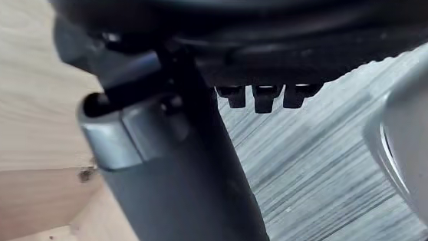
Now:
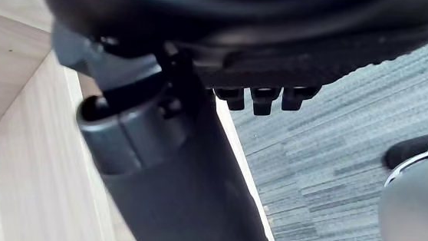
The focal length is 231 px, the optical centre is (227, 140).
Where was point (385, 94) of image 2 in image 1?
[238, 139]
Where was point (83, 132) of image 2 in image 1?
on the gripper
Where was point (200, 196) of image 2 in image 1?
on the gripper
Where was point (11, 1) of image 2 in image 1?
out of view
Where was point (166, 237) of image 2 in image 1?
on the gripper
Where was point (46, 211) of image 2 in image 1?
out of view
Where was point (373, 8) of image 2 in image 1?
on the gripper
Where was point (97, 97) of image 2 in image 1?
on the gripper
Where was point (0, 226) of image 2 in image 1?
out of view
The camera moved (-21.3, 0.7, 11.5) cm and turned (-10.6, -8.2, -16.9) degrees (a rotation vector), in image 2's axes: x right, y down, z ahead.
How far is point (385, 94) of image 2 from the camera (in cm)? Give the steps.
Match in image 1: (238, 139)
Lens distortion: small
With the camera's turn undone = (238, 139) rotated by (10.6, 8.2, 16.9) degrees = (278, 104)
Disparity in x = 278 - 385 = -107 px
Pixels from centre = 278 - 227 = 51 px
Depth = (focal length * move right - pixels from centre * move ahead) / disparity = (231 * (-21.3) - 51 * 11.5) / (-107) = (-4920.3 - 586.5) / (-107) = -5506.8 / (-107) = 51.5 cm
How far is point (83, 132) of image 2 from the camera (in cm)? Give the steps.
Match in image 1: it moves with the camera, so can't triangulate
Estimated depth ≈ 5.1 cm
